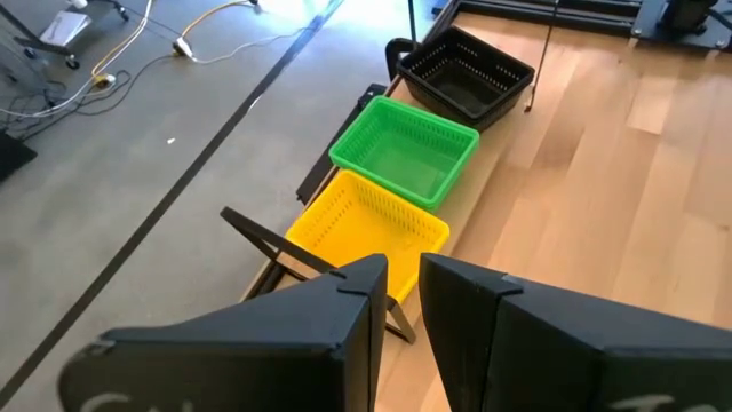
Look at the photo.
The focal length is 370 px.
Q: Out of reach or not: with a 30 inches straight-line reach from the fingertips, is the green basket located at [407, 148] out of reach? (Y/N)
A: N
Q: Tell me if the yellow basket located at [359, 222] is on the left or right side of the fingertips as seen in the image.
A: Left
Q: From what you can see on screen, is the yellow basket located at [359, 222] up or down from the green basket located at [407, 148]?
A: Down
